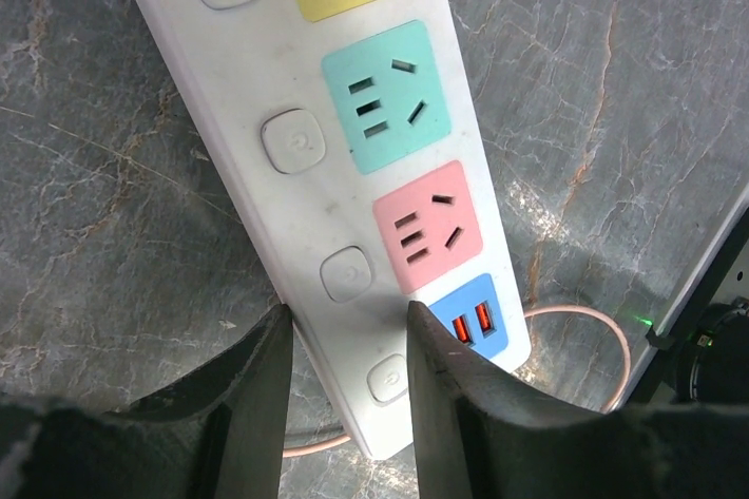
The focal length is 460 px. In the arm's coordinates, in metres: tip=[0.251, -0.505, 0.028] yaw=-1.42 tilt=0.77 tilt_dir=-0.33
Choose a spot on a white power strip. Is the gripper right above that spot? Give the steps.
White power strip: pixel (215, 63)
Going straight down, the gripper lands at: (347, 311)
Offset right in the picture: about -0.039 m
Offset up in the picture: about 0.072 m
Picture right, in the arm's axes = (cos(yaw), sin(yaw)) = (cos(-1.42), sin(-1.42)) = (0.150, -0.989)
Picture up, in the arm's axes = (-sin(yaw), cos(yaw)) = (0.989, 0.150)
Move = offset right * picture right + offset up * picture up = -0.039 * (0.150, -0.989) + 0.072 * (0.989, 0.150) = (0.065, 0.049) m
Goal = tip + move = (0.251, -0.505) + (0.065, 0.049) = (0.316, -0.456) m
Length of the move = sqrt(0.065^2 + 0.049^2) = 0.081 m
Lined up (within 0.02 m)? 0.081 >= 0.02, so no
